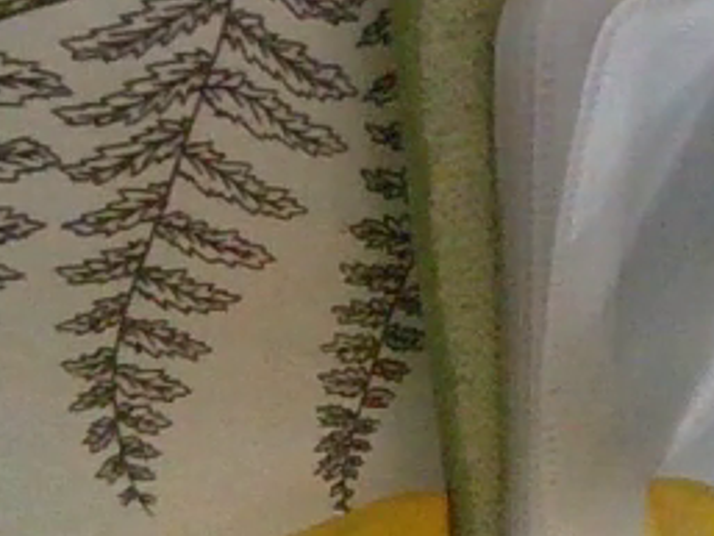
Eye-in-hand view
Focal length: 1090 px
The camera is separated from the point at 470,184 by 9 centimetres.
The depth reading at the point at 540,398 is 9 centimetres.
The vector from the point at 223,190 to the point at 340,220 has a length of 1 centimetre.
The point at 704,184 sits 9 centimetres from the camera.
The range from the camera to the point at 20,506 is 9 centimetres.
